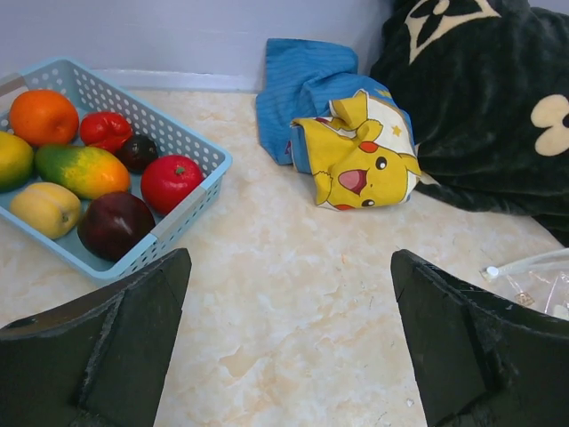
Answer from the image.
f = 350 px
Please tell me how long the food at (98,178) is. Report lengths in cm. Leave out the unit. -> 10.6
is the food at (98,178) thinner than 3 cm across
True or false? -> False
what is distance between the food at (98,178) and the yellow cartoon plush at (360,169)
Report lengths in cm. Leave out the unit. -> 33.4
How far into the scene is the food at (98,178), counting from the camera? Report lengths in cm. Leave out the unit. -> 40.6
How far back from the lens is the yellow cartoon plush at (360,169)? Report lengths in cm. Leave out the unit. -> 48.3
